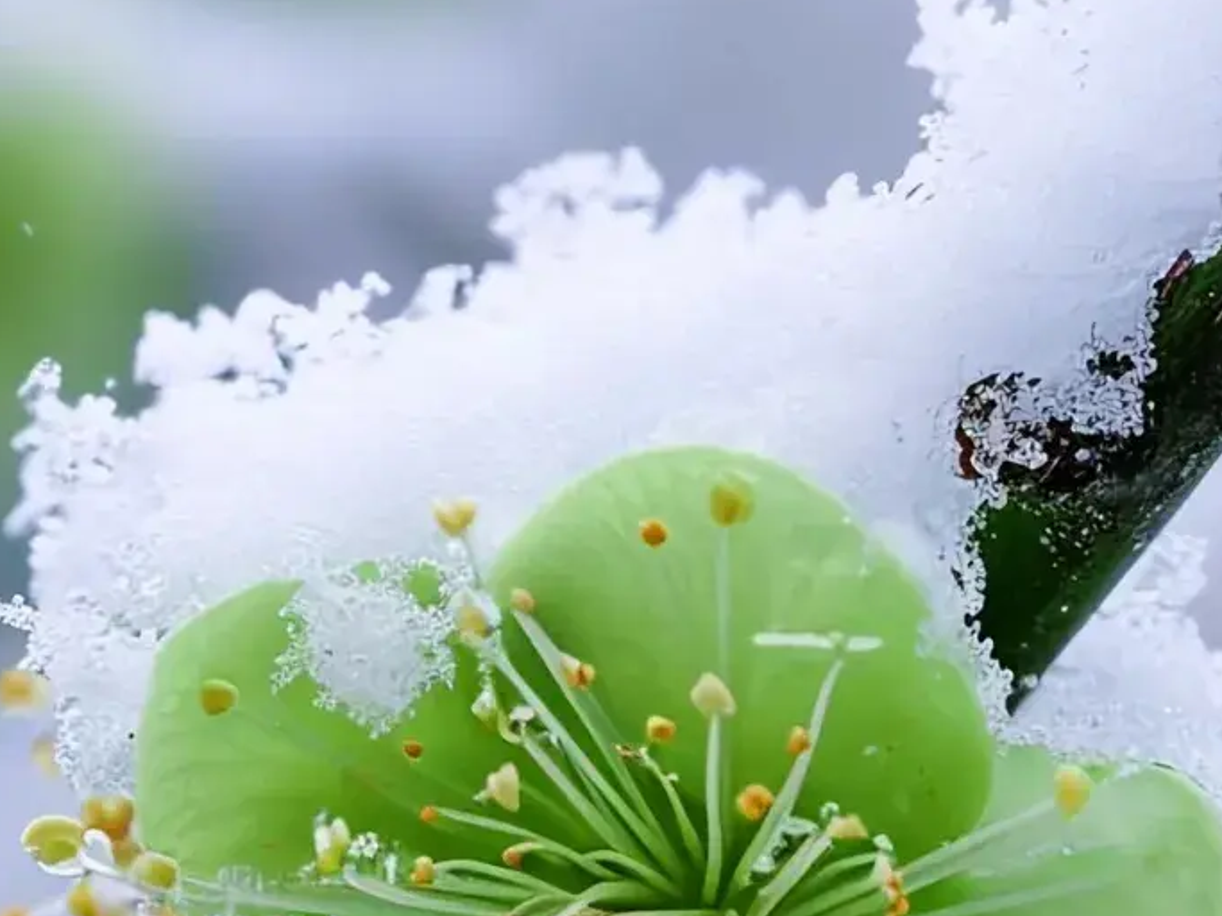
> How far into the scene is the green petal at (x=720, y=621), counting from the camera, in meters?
Approximately 0.069 m
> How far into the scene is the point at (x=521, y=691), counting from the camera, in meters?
Approximately 0.071 m
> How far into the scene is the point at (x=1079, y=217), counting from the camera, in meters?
Approximately 0.063 m
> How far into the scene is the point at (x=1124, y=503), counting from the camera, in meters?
Approximately 0.064 m
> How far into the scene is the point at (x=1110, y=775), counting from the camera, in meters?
Approximately 0.069 m
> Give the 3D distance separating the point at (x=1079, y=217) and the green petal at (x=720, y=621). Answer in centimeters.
Approximately 1.1 cm
